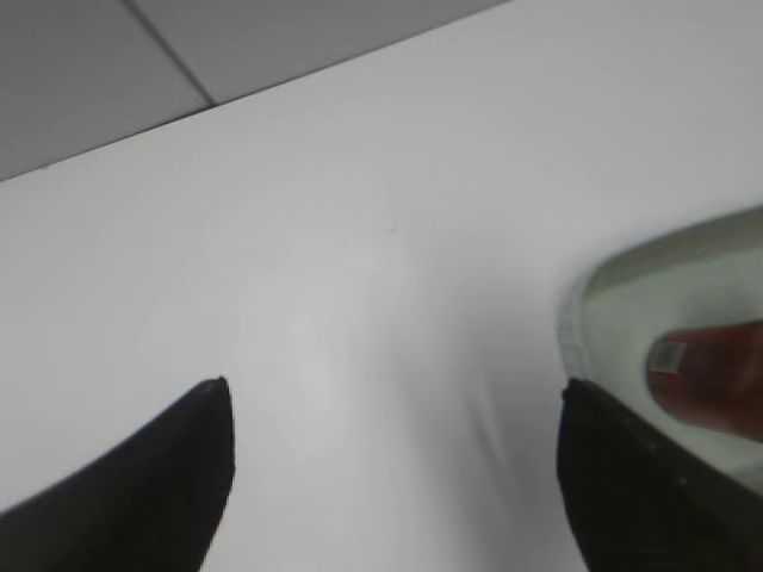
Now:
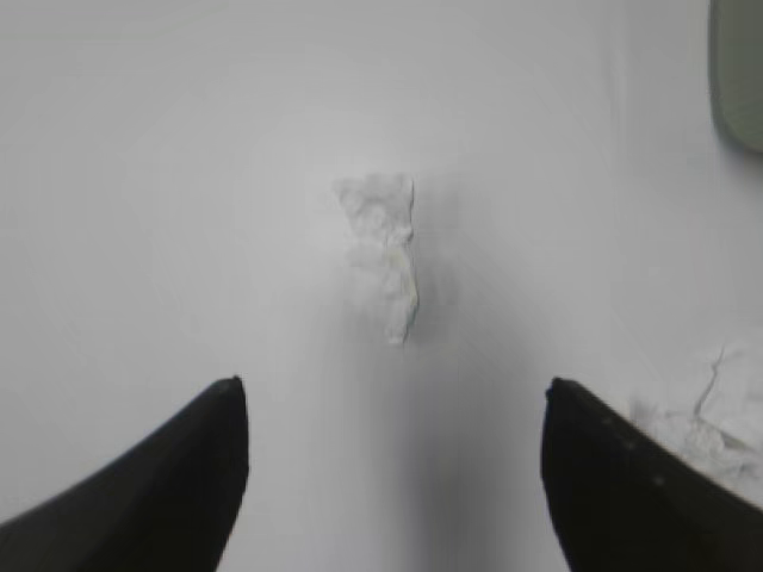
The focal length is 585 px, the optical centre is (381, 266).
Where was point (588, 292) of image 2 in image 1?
out of view
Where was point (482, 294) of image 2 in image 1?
out of view
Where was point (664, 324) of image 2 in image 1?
out of view
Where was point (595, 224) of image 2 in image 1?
out of view
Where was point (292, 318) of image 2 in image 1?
out of view
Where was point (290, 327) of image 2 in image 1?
out of view
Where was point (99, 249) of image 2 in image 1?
out of view
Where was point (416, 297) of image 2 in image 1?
out of view
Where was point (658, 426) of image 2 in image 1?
out of view
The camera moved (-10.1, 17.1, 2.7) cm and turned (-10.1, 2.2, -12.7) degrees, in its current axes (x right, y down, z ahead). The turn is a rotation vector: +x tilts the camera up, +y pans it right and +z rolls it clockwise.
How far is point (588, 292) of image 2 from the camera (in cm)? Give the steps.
In image 1: out of view, so can't triangulate
Estimated depth ≈ 35.3 cm
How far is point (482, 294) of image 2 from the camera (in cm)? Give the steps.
In image 1: out of view, so can't triangulate
Estimated depth ≈ 35.3 cm
